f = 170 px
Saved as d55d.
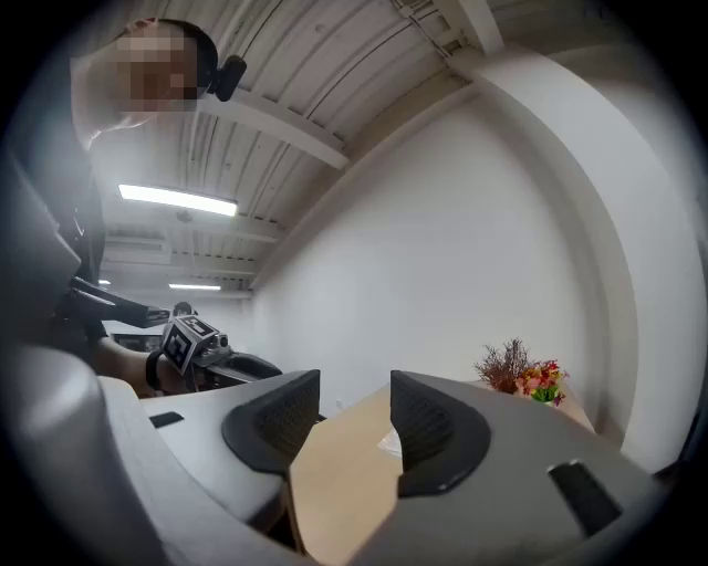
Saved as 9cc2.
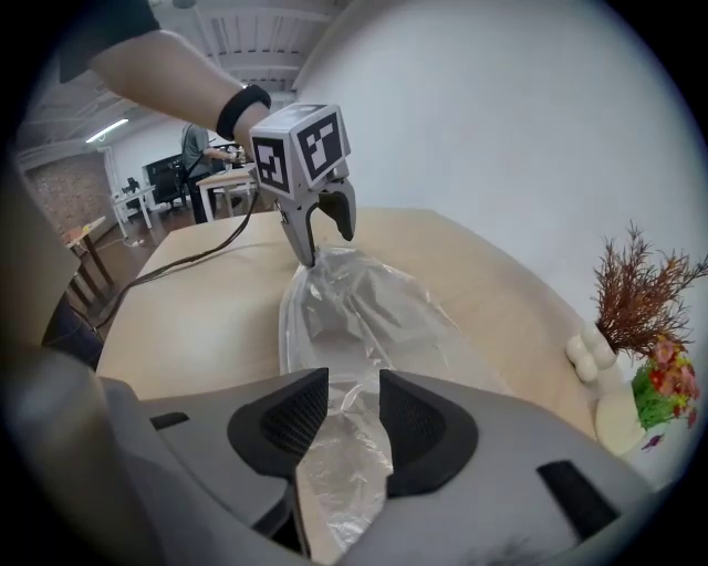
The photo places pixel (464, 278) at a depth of 30 centimetres.
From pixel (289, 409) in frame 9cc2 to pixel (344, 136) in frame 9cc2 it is 23 centimetres.
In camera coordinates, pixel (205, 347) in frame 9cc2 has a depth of 14 centimetres.
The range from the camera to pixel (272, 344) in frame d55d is 286 centimetres.
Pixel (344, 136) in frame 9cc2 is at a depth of 14 centimetres.
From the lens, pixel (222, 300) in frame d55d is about 411 centimetres away.
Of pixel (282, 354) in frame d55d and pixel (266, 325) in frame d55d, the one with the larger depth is pixel (266, 325) in frame d55d.
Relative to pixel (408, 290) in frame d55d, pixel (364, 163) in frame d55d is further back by 26 centimetres.
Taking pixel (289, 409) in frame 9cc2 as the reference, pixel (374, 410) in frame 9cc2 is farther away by 5 centimetres.
